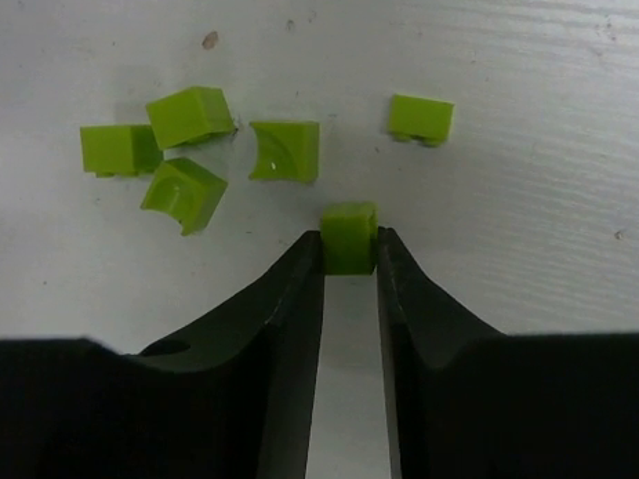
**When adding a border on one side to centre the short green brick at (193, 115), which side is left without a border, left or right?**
Right

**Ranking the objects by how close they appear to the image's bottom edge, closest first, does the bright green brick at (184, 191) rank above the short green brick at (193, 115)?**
Yes

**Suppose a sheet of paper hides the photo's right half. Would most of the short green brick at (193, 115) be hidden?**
No

